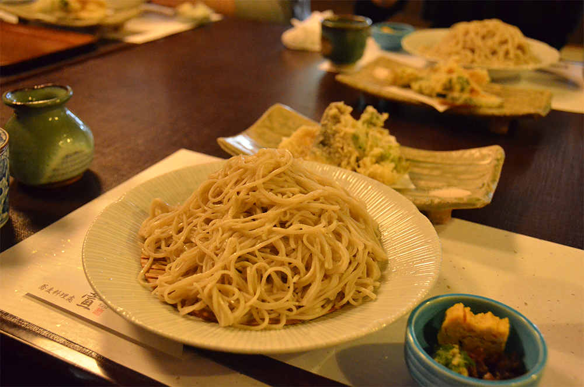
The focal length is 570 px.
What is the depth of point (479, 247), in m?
0.50
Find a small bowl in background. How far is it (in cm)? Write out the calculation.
Pixel: (390, 34)
Endpoints: (371, 35), (415, 30)
Span in the image = √((415 − 371)² + (35 − 30)²) = 44 px
True span ≈ 8.0 cm
Depth = focal length × true span / span in the image = 570 × 8.0 / 44 = 103.6 cm
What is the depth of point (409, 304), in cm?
38.7
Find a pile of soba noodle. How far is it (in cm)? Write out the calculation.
Pixel: (262, 245)
Endpoints: (143, 249), (378, 242)
Span in the image = √((378 − 143)² + (249 − 242)²) = 235 px
True span ≈ 17.8 cm
Depth = focal length × true span / span in the image = 570 × 17.8 / 235 = 43.2 cm
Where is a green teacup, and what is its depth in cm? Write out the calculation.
Pixel: (344, 38)
Endpoints: (331, 61), (357, 16)
Span in the image = √((357 − 331)² + (61 − 16)²) = 52 px
True span ≈ 8.1 cm
Depth = focal length × true span / span in the image = 570 × 8.1 / 52 = 88.8 cm
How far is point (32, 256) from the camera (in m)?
0.48
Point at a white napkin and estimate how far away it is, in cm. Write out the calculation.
Pixel: (305, 32)
Endpoints: (288, 47), (332, 11)
Span in the image = √((332 − 288)² + (47 − 11)²) = 57 px
True span ≈ 10.2 cm
Depth = focal length × true span / span in the image = 570 × 10.2 / 57 = 102.0 cm
